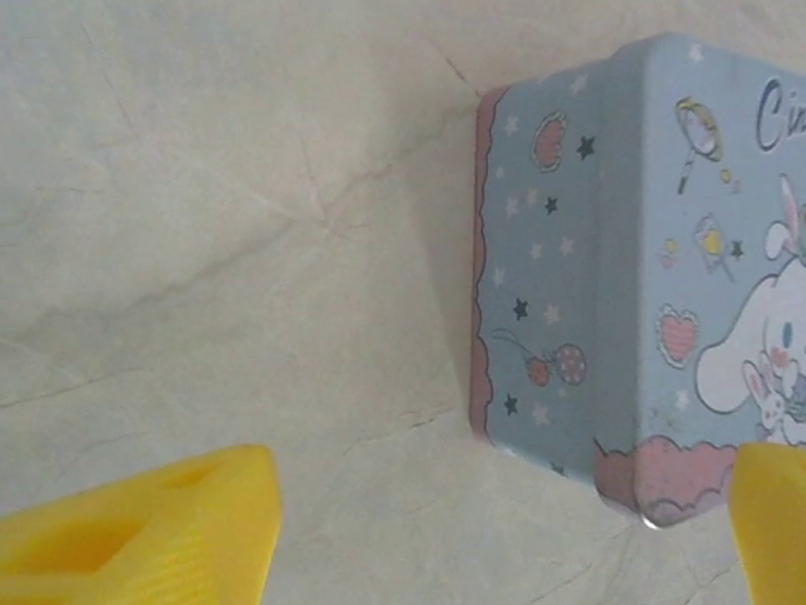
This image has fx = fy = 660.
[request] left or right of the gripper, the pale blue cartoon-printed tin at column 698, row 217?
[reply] right
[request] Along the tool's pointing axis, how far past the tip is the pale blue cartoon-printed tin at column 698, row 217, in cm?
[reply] 9.1
